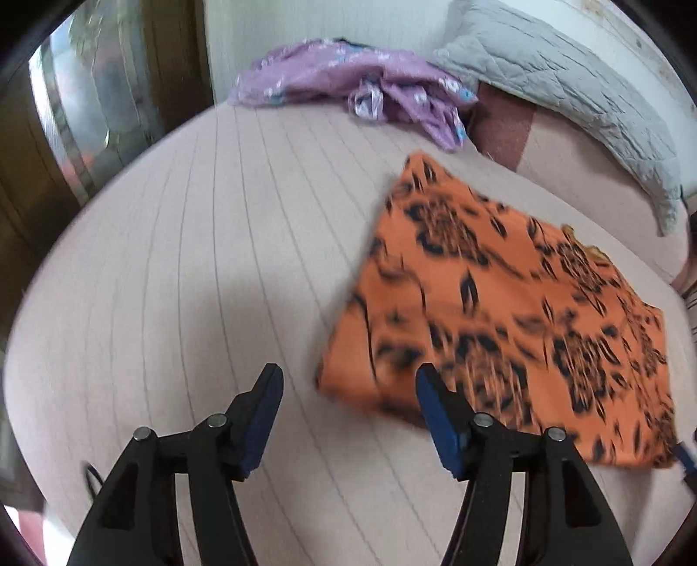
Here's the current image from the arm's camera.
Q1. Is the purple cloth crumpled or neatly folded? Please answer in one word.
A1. Crumpled

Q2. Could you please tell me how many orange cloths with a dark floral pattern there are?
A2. There is one orange cloth with a dark floral pattern.

Q3. From where the camera is, is the spot at pixel <386, 422> the more distant one compared to the spot at pixel <255, 261>? True or false?
A3. False.

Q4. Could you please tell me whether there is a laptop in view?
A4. No, there isn't.

